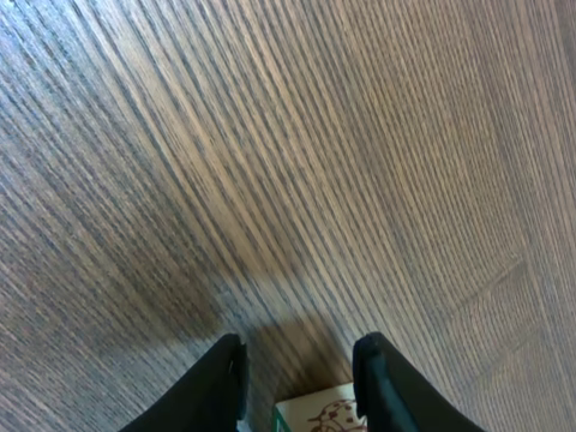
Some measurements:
1. Given pixel [114, 245] and pixel [537, 361], return the one farther from the camera.
Of the two, pixel [114, 245] and pixel [537, 361], the farther is pixel [537, 361].
2. Camera-to-pixel [351, 336] range? No need to be exact.
The depth of pixel [351, 336] is 0.12 meters.
3. depth from camera for pixel [442, 195]
No need to be exact.
The depth of pixel [442, 195] is 0.13 meters.
4. How far are pixel [305, 30] and pixel [537, 361] from each other? No need to be exact.
Taking depth into account, pixel [305, 30] and pixel [537, 361] are 0.17 meters apart.
